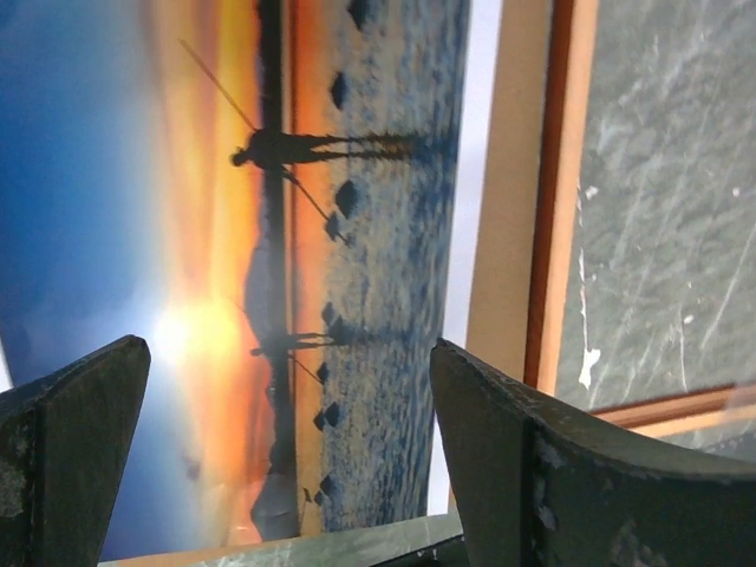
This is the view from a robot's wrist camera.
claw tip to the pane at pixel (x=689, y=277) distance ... 35 cm
